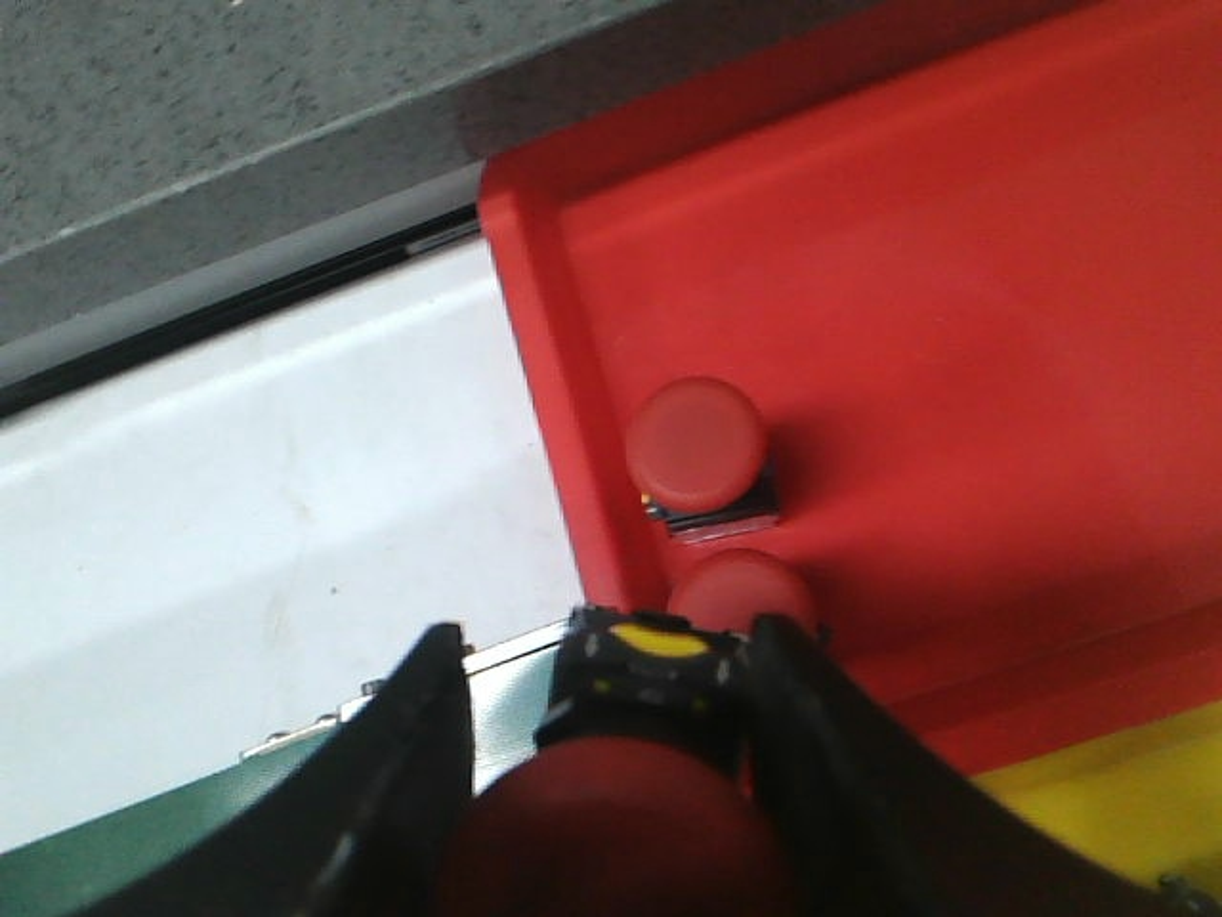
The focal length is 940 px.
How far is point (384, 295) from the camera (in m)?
0.380
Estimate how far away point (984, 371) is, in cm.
31.7
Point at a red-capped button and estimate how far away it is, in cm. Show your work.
Pixel: (697, 440)
Endpoints: (649, 494), (745, 398)
Size in pixels = √((745 − 649)² + (494 − 398)²) = 136 px
Physical size ≈ 3.7 cm
Distance = focal length × physical size ÷ size in pixels = 940 × 3.7 ÷ 136 = 25.6 cm
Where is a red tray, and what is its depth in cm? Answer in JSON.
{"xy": [951, 268], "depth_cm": 33.0}
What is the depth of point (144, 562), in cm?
37.0
